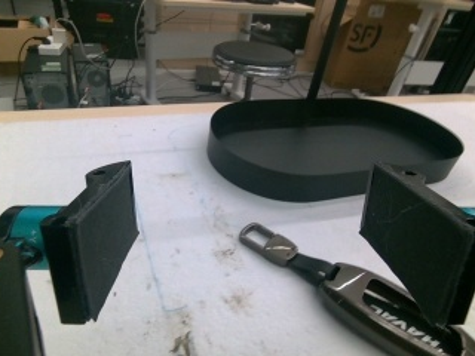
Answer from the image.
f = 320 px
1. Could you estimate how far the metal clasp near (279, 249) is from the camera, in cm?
22.5 cm
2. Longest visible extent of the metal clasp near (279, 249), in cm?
4.3 cm
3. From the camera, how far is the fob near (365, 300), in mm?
193 mm
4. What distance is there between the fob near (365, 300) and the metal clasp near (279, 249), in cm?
6.1 cm
